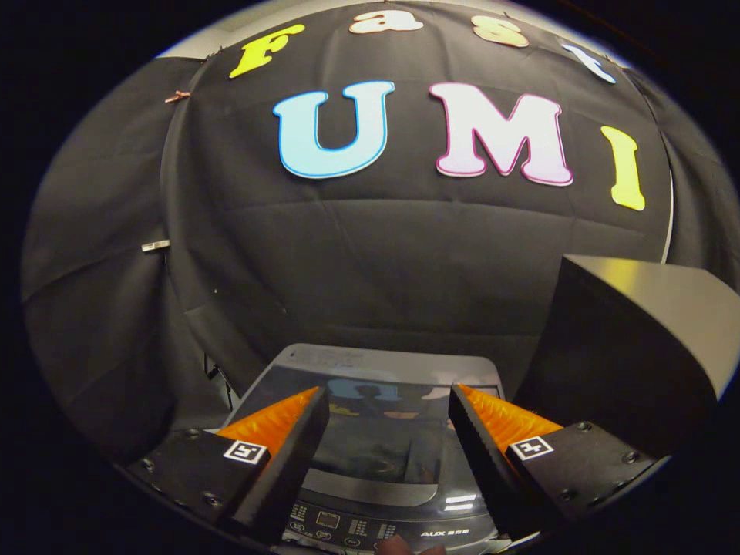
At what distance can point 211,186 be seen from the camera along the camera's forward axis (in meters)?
0.64

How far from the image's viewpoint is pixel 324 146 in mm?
547

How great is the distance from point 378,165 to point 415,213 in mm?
160

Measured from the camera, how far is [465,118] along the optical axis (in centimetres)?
46.2

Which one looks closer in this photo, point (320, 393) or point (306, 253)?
point (320, 393)

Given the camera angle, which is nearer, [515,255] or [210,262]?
[515,255]

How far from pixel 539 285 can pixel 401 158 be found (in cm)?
50.8

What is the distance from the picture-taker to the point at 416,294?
63.1 centimetres

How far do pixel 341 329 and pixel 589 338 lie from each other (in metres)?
0.63

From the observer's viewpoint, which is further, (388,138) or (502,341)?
(502,341)

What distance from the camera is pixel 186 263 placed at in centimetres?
74.1

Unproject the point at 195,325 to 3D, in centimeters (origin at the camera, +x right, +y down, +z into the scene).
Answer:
(-69.4, 20.4, 80.6)

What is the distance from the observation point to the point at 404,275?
62.0 cm

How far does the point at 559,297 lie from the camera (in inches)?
8.68

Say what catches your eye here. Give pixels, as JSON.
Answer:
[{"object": "control panel", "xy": [392, 529]}, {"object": "grey top-loading washing machine", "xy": [385, 369]}]

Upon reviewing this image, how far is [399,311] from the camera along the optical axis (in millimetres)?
656

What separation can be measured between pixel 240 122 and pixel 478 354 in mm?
1089

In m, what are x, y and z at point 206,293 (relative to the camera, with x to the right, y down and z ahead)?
(-0.604, 0.058, 0.786)
